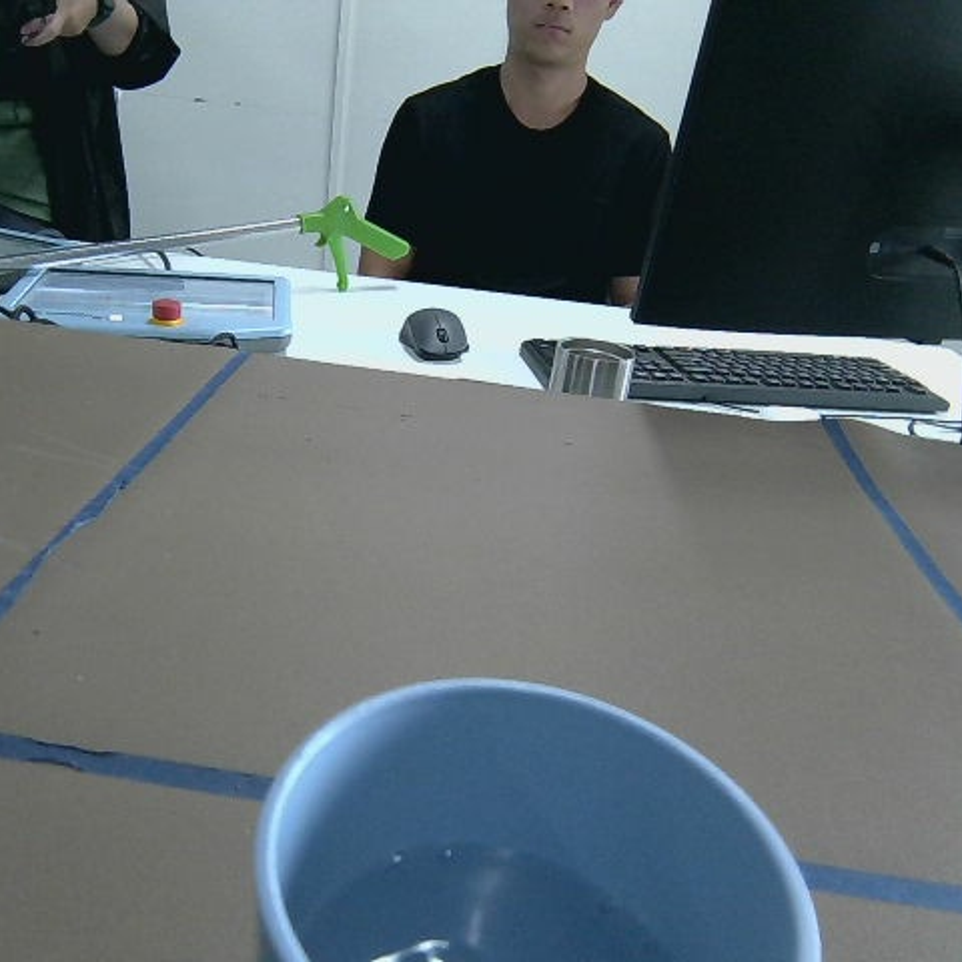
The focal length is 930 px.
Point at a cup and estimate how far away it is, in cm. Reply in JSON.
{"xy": [461, 820], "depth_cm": 17.0}
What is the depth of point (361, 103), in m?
2.405
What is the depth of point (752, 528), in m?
0.478
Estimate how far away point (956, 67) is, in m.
0.631
